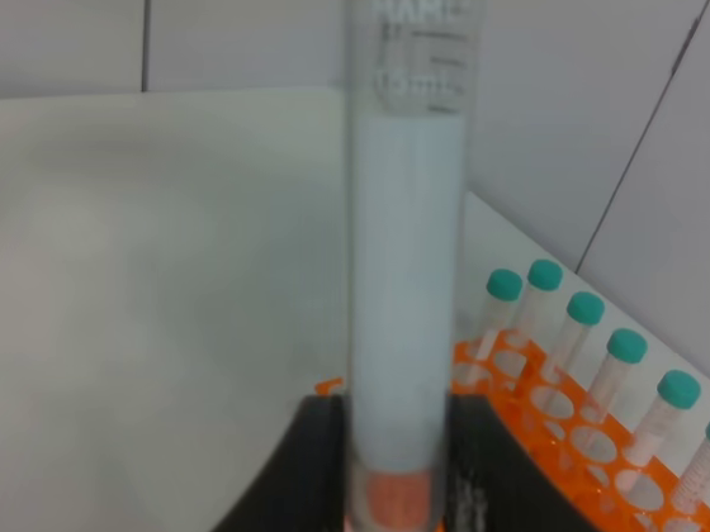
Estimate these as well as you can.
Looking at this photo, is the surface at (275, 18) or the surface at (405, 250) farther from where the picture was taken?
surface at (275, 18)

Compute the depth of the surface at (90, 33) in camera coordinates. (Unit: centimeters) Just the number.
69.7

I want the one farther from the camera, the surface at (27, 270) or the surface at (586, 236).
surface at (586, 236)

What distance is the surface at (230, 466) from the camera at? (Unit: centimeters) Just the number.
42.8

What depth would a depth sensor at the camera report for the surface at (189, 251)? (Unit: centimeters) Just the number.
57.0

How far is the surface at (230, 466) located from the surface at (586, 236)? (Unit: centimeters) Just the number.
38.8

